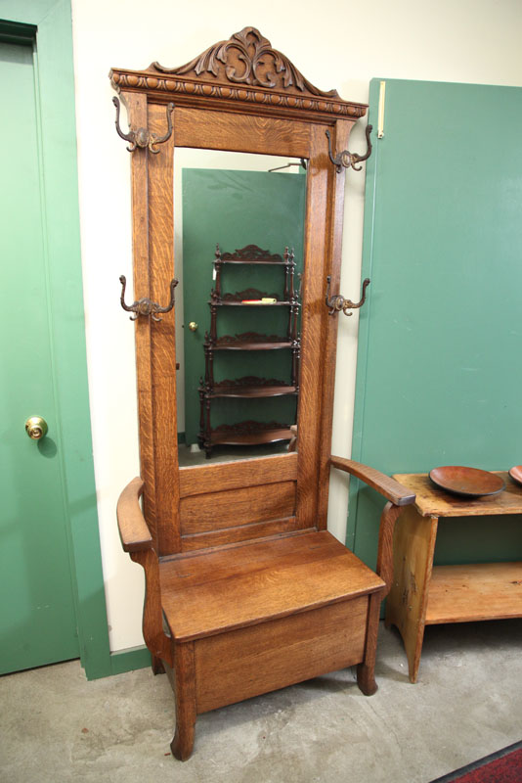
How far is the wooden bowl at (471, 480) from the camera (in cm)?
214.3
